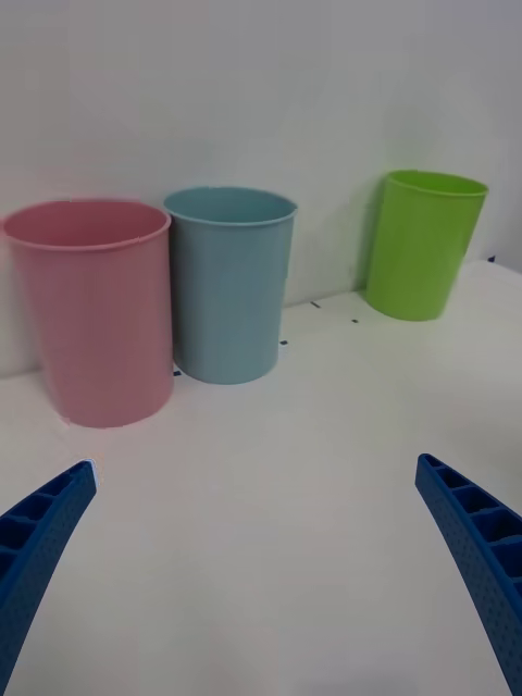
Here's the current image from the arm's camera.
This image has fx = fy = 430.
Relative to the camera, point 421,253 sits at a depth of 69.5 centimetres.
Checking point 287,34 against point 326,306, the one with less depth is point 287,34.
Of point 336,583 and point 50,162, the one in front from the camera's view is point 336,583.
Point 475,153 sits 81.0 centimetres from the camera.
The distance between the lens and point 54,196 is 49.3 centimetres.
